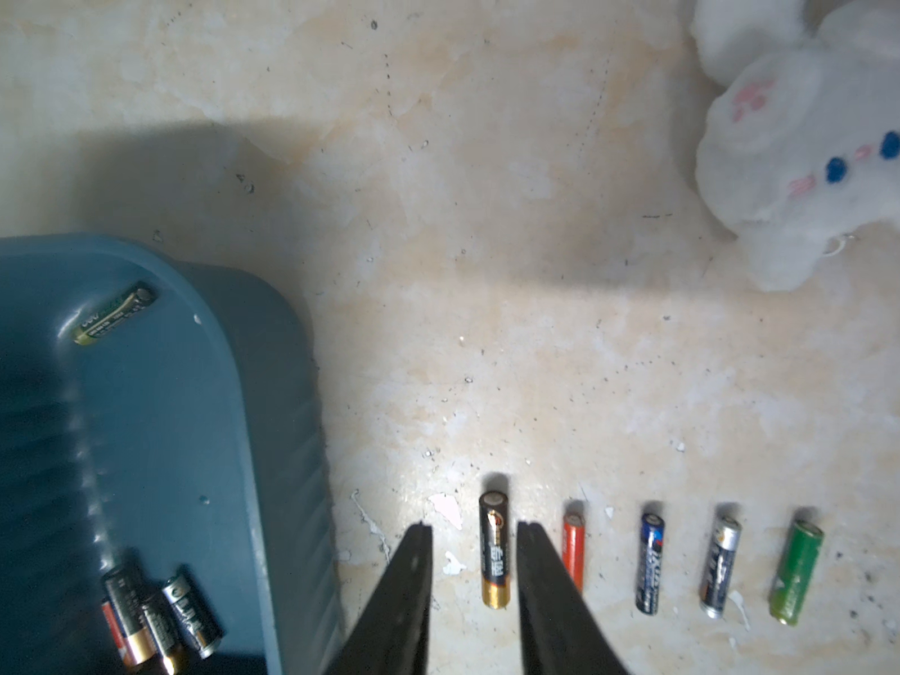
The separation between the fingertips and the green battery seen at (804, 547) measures 16.5 centimetres.
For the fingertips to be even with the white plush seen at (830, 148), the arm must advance 6.7 centimetres.
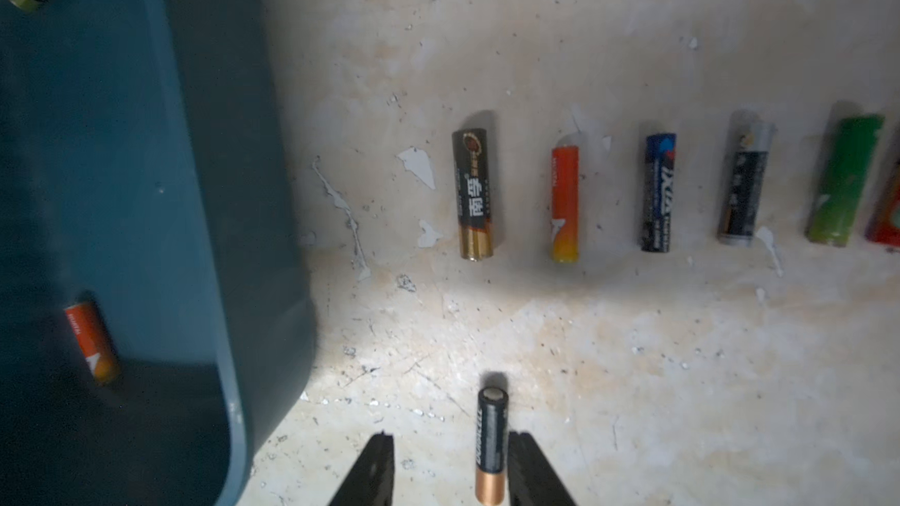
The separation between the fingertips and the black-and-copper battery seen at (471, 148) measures 9.9 centimetres.
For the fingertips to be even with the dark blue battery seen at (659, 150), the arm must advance 7.1 centimetres.
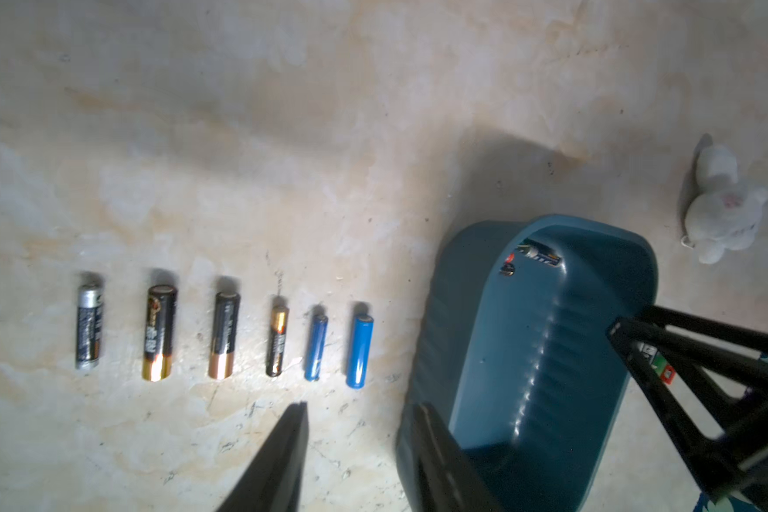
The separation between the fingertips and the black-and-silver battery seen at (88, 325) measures 15.7 centimetres.
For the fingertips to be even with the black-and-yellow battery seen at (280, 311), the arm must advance 8.6 centimetres.
